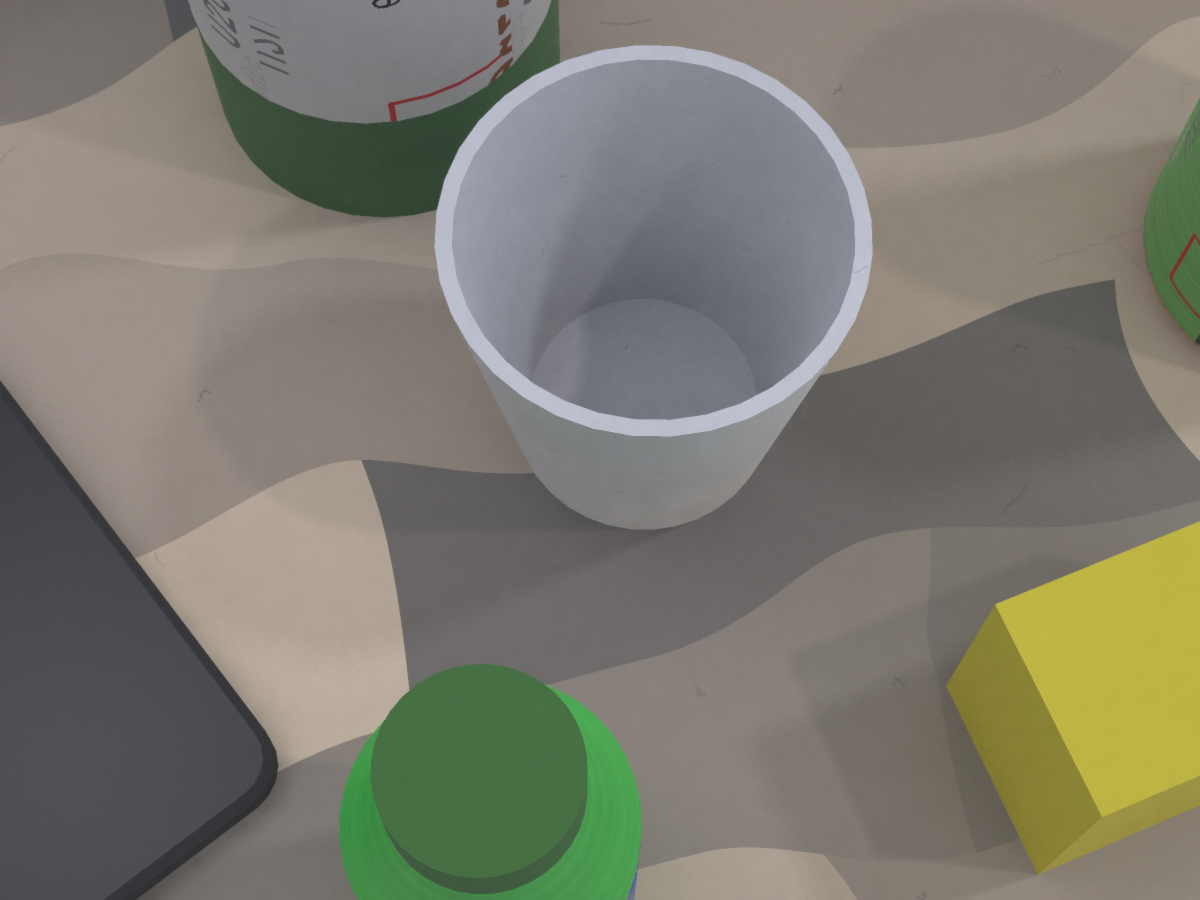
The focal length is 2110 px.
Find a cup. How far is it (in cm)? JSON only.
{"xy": [651, 272], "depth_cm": 43.5}
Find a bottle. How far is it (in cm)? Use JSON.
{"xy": [490, 796], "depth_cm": 28.9}
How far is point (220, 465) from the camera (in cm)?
43.4
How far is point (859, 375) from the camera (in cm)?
44.2
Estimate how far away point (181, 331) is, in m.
0.445
